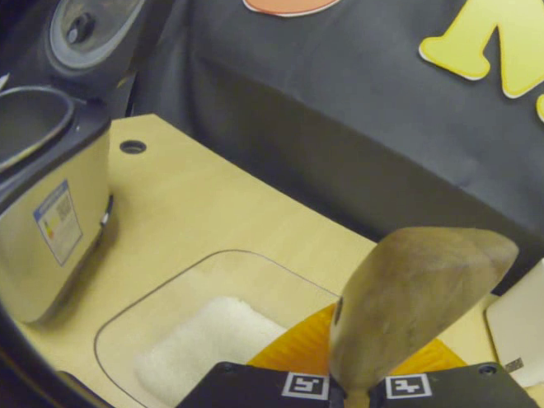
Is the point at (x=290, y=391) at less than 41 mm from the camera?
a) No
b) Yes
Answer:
a) No
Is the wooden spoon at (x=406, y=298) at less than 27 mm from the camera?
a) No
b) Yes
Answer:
a) No
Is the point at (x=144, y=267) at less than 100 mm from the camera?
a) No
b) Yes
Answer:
a) No
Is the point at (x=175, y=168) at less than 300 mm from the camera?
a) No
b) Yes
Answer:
a) No
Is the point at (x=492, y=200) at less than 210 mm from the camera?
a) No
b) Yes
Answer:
a) No
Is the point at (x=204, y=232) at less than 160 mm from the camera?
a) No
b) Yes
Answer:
a) No
